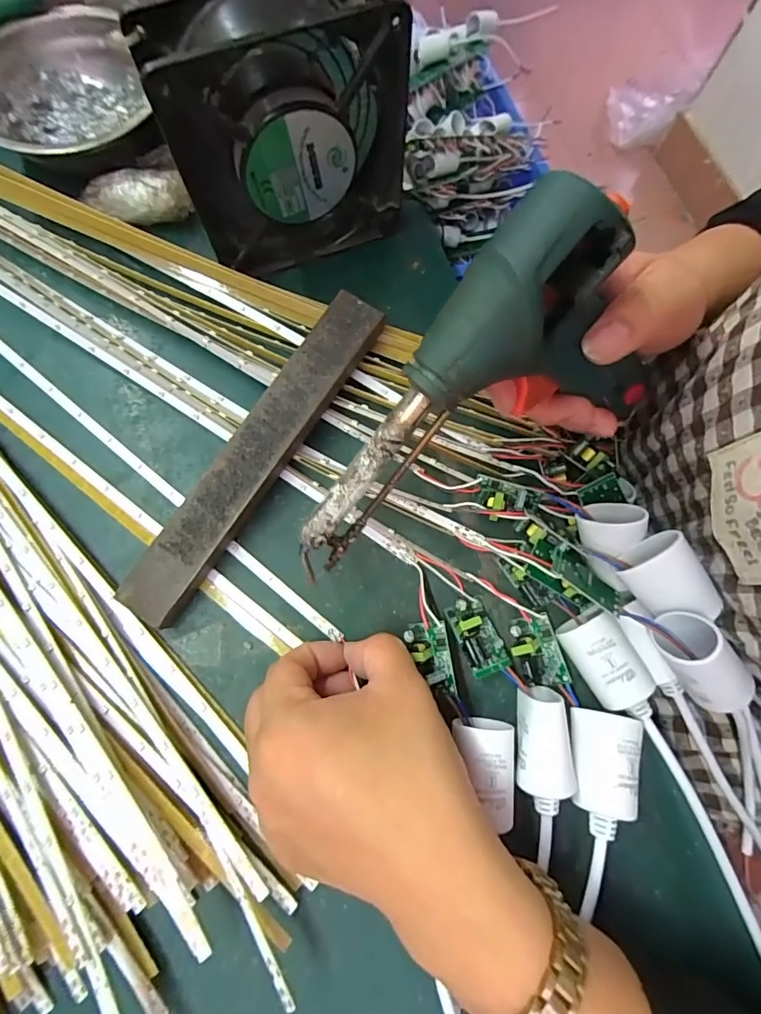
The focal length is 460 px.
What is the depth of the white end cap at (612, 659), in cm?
22.9
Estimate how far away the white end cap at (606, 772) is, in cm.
22.0
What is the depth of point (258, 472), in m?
0.244
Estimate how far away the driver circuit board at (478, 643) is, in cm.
23.7
